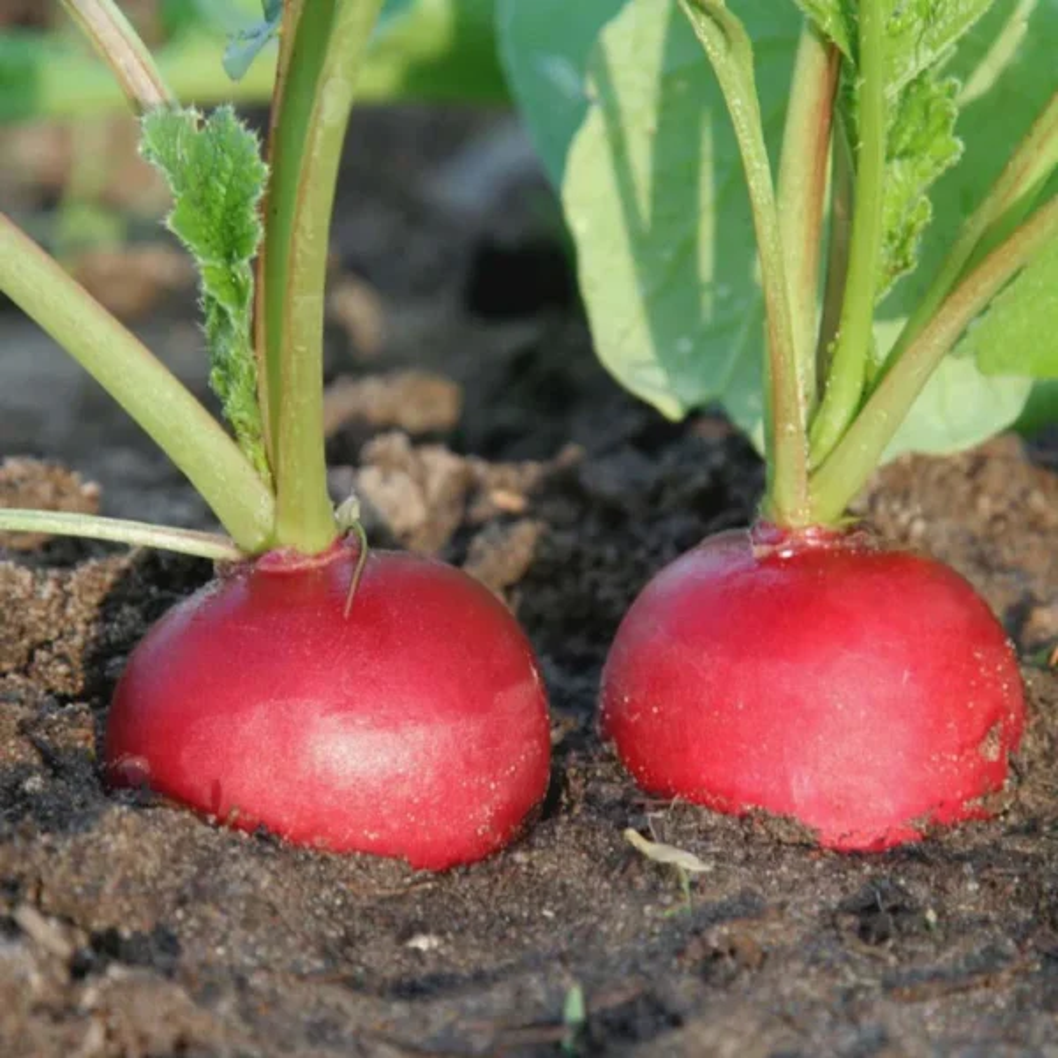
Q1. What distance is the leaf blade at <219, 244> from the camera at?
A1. The distance between the lens and the leaf blade at <219, 244> is 192 millimeters.

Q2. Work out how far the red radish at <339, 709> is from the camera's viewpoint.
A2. The distance from the camera to the red radish at <339, 709> is 191 millimeters.

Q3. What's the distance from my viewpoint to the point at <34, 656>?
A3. The camera depth at the point at <34, 656> is 216 millimeters.

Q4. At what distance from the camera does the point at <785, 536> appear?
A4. In camera coordinates, the point at <785, 536> has a depth of 206 millimeters.

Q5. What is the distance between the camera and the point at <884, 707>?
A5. Measured from the camera, the point at <884, 707> is 197 millimeters away.

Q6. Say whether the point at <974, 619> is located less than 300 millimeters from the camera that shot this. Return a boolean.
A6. true

